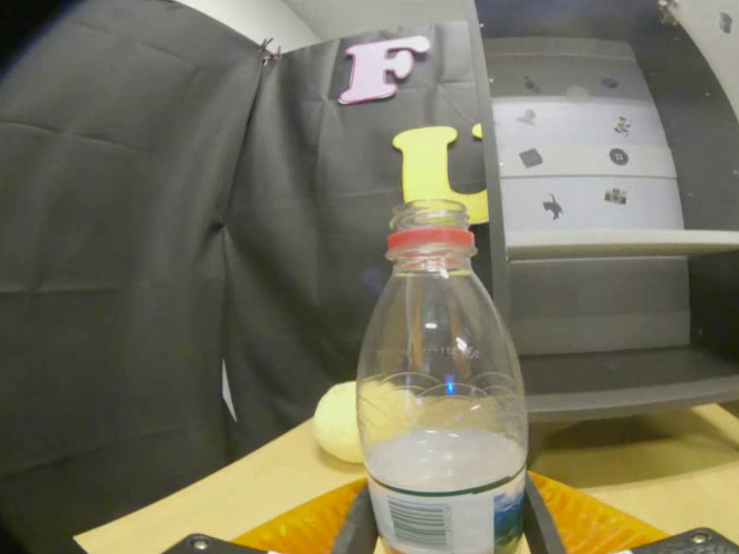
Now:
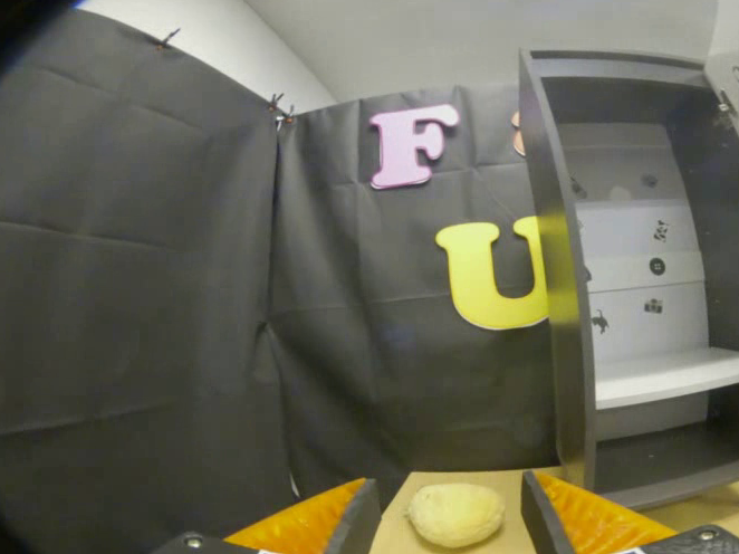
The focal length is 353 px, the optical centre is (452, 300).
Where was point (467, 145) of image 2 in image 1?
[435, 67]
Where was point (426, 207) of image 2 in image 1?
[389, 117]
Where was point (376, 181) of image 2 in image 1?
[344, 97]
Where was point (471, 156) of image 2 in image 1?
[438, 75]
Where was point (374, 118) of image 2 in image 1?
[350, 49]
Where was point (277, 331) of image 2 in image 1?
[231, 231]
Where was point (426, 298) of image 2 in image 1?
[378, 194]
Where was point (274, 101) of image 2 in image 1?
[263, 44]
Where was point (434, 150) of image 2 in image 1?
[402, 71]
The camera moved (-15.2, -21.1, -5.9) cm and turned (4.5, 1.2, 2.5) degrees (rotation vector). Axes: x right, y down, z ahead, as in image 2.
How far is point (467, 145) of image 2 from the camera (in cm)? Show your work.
Match in image 1: (435, 67)
Lens distortion: too large to triangulate
Depth ~ 99.9 cm
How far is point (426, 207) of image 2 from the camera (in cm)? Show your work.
Match in image 1: (389, 117)
Lens distortion: too large to triangulate
Depth ~ 96.5 cm
